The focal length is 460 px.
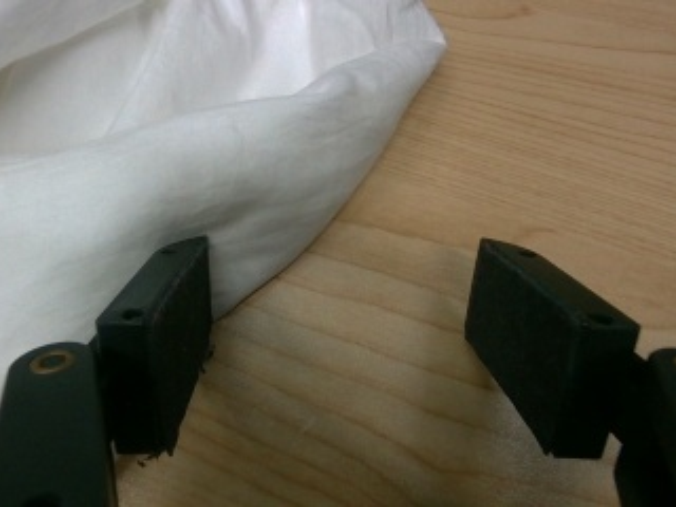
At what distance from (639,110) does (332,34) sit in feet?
0.324

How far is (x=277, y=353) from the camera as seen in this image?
0.349 ft

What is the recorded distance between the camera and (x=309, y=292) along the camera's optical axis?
0.375 ft

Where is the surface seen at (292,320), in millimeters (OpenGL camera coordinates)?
(-11, -16, -110)

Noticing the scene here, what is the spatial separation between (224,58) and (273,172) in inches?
2.88

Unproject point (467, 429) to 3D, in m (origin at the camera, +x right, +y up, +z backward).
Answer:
(0.027, -0.038, -0.101)

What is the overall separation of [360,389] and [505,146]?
0.085 m

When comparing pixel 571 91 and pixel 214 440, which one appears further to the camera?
pixel 571 91

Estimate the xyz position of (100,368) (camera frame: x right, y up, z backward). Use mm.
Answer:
(-34, -16, -62)

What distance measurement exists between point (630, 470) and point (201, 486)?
0.247ft

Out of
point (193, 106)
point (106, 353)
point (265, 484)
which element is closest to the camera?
point (106, 353)

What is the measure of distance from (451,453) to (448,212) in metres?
0.061

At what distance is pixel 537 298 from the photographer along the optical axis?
0.247 feet

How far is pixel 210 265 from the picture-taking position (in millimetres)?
95

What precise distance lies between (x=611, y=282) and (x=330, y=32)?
0.110 meters

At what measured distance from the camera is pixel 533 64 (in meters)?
0.160

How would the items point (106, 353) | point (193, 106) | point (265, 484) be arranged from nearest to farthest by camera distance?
1. point (106, 353)
2. point (265, 484)
3. point (193, 106)

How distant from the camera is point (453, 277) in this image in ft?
0.388

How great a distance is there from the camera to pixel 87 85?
0.488 ft

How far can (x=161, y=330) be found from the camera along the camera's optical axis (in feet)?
0.218

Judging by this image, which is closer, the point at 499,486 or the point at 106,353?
the point at 106,353

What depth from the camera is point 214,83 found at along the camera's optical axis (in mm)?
144
